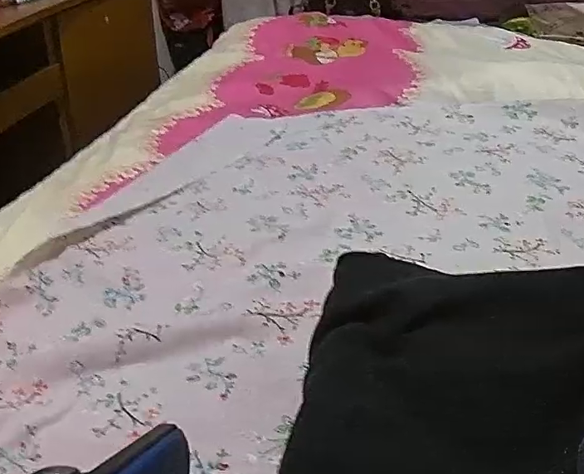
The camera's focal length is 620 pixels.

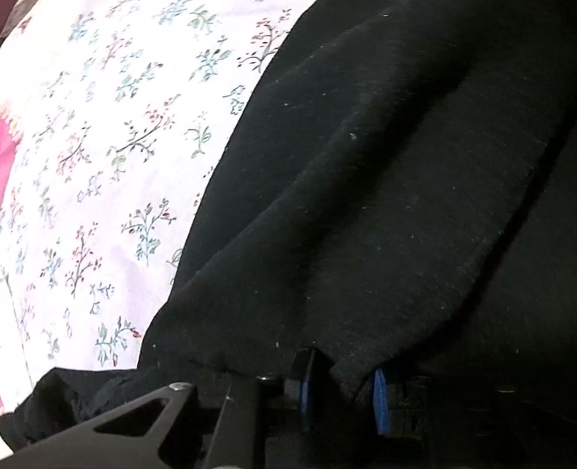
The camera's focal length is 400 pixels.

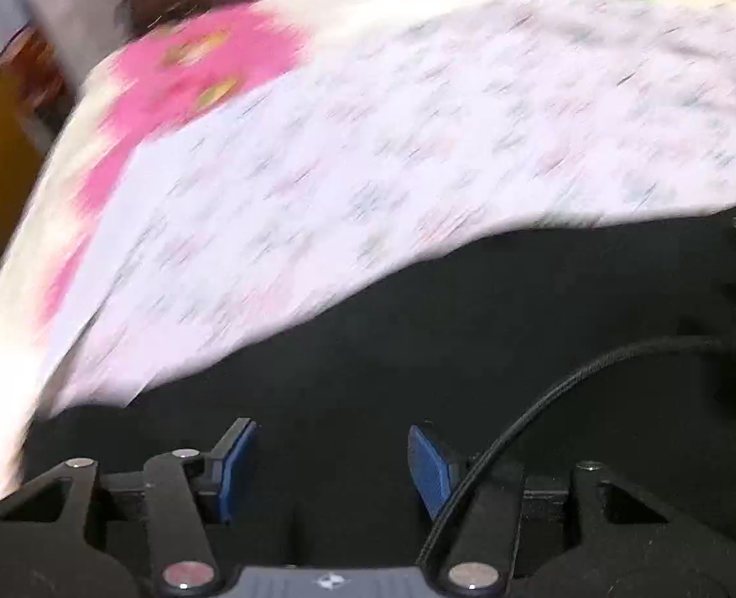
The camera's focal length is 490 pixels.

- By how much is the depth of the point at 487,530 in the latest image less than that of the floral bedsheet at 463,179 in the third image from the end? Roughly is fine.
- 51 centimetres
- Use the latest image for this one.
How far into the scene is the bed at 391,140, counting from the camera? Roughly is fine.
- 34 centimetres
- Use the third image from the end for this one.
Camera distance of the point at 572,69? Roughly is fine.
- 76 centimetres
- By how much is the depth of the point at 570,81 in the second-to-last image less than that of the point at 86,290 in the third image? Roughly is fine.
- 16 centimetres
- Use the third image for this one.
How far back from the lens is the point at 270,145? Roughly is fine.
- 37 centimetres
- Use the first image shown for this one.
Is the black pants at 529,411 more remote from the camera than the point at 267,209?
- No
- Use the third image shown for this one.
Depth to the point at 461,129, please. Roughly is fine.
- 34 centimetres
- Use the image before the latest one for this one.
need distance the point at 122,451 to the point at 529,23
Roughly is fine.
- 20 centimetres
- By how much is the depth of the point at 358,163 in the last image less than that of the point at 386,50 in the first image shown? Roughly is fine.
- 62 centimetres
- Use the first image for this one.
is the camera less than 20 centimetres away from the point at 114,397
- No
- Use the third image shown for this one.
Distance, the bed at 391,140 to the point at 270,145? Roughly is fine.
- 10 centimetres
